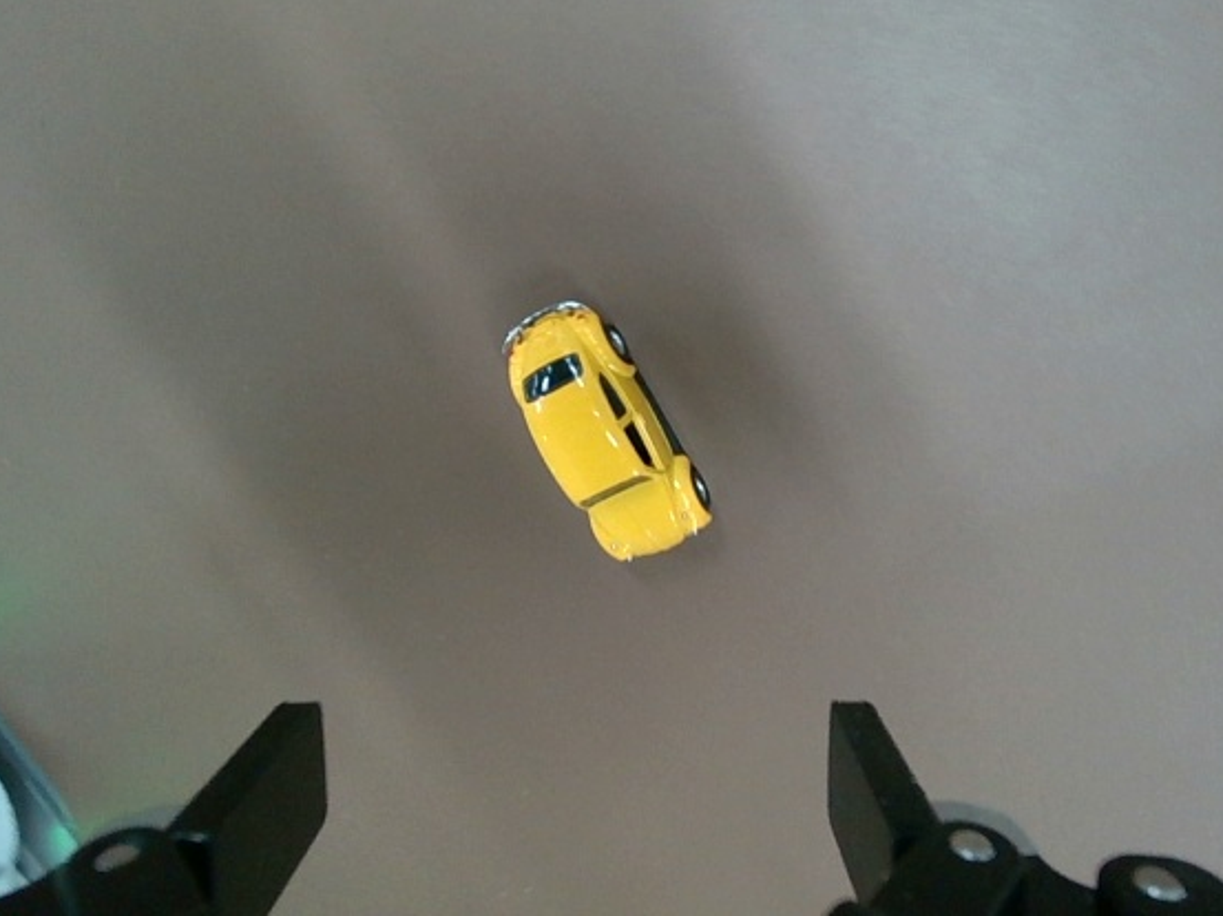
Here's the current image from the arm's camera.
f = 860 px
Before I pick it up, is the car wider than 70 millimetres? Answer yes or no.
no

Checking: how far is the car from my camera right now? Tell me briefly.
Close to 318 millimetres.

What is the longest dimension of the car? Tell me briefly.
Somewhere around 107 millimetres.

